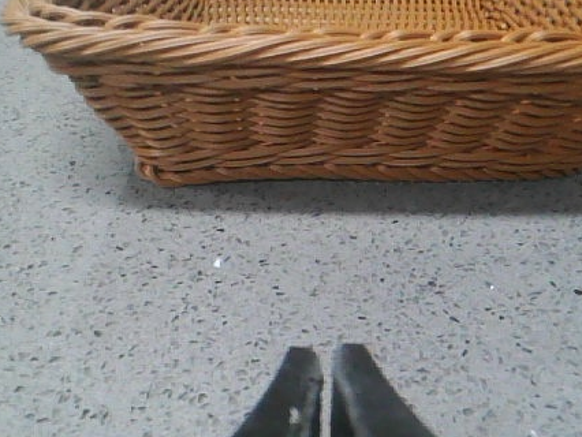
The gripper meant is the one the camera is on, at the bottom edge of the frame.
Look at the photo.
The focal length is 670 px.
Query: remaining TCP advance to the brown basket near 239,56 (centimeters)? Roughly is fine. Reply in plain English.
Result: The axial distance from the jaws to the brown basket near 239,56 is 10 centimeters.
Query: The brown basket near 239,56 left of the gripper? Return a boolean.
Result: True
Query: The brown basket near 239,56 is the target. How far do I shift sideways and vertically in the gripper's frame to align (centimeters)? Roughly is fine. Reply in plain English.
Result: In the tool frame, pointing the fingers straight at the brown basket near 239,56 calls for a shift of 2 centimeters left and 5 centimeters up.
